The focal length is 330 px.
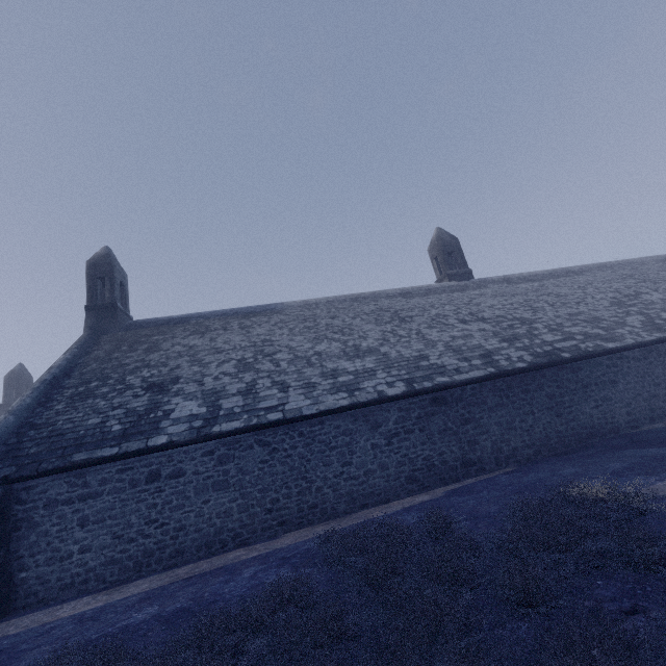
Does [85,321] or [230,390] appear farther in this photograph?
[85,321]

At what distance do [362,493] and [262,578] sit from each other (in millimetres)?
3843

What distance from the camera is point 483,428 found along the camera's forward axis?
34.9 feet

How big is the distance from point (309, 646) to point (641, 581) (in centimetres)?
363

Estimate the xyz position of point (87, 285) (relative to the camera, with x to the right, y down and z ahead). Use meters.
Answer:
(-11.17, -2.16, 15.18)

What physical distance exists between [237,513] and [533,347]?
11.6m

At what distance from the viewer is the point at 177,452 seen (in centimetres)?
878

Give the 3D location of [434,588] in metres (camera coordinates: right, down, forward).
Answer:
(1.14, 2.87, 3.75)

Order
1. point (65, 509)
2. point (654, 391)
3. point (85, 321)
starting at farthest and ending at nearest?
point (85, 321) > point (654, 391) > point (65, 509)

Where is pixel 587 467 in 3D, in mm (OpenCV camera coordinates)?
(6441, 3411, 8430)

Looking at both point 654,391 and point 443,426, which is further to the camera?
point 654,391

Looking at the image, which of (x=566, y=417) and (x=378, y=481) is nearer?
(x=378, y=481)

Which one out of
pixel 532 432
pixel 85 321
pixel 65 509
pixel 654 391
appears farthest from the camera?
pixel 85 321

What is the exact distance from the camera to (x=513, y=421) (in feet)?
35.8

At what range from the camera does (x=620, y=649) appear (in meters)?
2.37

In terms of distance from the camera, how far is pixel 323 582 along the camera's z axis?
540 cm

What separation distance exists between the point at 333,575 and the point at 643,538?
437 cm

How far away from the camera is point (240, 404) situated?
1000 centimetres

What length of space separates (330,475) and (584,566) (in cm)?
638

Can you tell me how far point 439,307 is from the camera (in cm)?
1678

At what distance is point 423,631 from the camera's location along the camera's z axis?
3.04 meters

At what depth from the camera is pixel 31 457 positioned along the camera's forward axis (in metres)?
8.31

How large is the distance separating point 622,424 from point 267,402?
40.3ft
